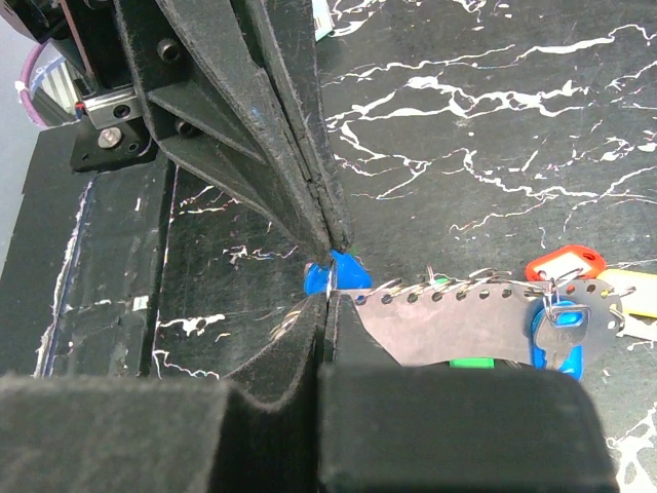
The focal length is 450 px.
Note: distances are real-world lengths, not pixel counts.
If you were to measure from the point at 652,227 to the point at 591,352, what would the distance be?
9.1 centimetres

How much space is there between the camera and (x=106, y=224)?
327mm

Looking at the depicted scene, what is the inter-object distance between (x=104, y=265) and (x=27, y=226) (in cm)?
8.3

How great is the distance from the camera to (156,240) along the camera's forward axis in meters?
0.31

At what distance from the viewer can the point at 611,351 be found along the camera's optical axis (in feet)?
0.68

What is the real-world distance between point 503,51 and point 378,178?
0.433 ft

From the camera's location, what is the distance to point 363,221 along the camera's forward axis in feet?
0.90

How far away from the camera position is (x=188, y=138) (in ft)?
0.55

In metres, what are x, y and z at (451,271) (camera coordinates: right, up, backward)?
(0.069, -0.014, -0.245)

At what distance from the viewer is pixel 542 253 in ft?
0.78

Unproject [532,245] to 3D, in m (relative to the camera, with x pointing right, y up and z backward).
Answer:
(0.113, 0.000, -0.240)

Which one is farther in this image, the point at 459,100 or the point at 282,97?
the point at 459,100

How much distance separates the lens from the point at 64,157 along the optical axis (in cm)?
36.7

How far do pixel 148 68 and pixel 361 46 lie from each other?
0.24m

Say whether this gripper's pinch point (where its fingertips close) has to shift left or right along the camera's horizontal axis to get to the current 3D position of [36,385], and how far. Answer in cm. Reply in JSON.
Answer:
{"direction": "left", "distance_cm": 2.2}

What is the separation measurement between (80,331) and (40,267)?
65mm

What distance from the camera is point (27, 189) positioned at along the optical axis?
0.36 metres

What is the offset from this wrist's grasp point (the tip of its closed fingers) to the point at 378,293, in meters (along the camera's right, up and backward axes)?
(0.018, 0.002, -0.010)

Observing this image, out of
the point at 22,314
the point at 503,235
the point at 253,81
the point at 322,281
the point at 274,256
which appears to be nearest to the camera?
the point at 253,81

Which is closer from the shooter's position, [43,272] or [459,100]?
[459,100]

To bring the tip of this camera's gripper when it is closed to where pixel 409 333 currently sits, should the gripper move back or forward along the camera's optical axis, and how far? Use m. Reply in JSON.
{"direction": "forward", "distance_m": 0.019}

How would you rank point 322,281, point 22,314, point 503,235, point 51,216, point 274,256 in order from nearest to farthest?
point 322,281 → point 503,235 → point 274,256 → point 22,314 → point 51,216

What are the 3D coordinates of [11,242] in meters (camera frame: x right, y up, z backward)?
(-0.233, 0.003, -0.338)

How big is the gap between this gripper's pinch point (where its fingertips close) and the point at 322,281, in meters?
0.008

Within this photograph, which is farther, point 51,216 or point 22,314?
point 51,216

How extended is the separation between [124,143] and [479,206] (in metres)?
0.27

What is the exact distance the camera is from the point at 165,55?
14.5 cm
